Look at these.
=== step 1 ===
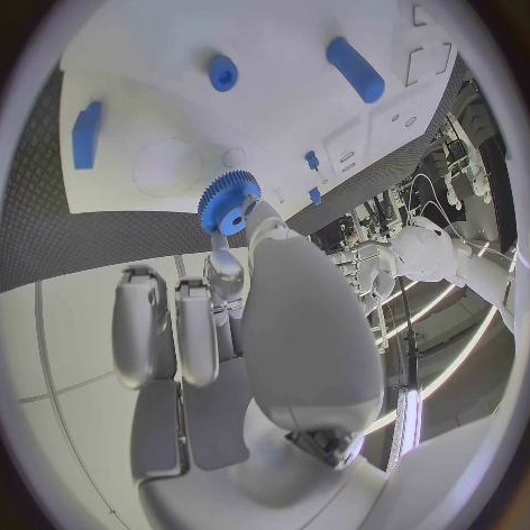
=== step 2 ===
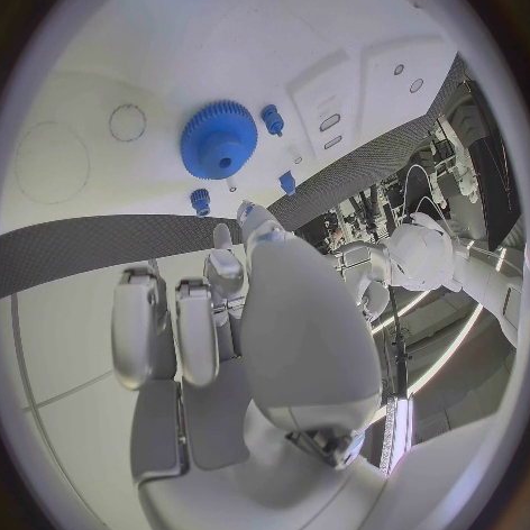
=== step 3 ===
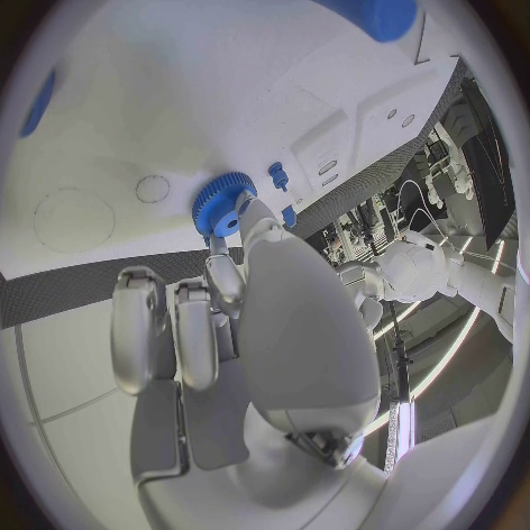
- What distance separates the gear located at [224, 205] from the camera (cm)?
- About 12.2 centimetres.
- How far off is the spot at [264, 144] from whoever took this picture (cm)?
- I'd say 10.0 centimetres.
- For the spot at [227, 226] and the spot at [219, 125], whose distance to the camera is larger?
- Looks like the spot at [227, 226].
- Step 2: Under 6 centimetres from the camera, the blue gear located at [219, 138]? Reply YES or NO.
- NO
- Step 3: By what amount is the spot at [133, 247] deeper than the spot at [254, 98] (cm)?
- About 5.4 centimetres.
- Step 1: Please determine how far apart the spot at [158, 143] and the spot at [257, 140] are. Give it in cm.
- Straight line: 8.9 centimetres.
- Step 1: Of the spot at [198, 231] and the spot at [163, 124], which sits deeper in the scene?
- My answer is the spot at [198, 231].
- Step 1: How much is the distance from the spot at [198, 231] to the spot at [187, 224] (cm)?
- ~3.7 centimetres
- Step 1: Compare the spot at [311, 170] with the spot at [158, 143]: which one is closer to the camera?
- The closer one is the spot at [158, 143].
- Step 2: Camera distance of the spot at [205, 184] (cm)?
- It's about 15.1 centimetres away.
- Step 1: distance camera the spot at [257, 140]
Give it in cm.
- Its depth is about 12.8 centimetres.
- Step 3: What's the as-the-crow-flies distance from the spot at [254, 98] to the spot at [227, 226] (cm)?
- Roughly 8.8 centimetres in a straight line.
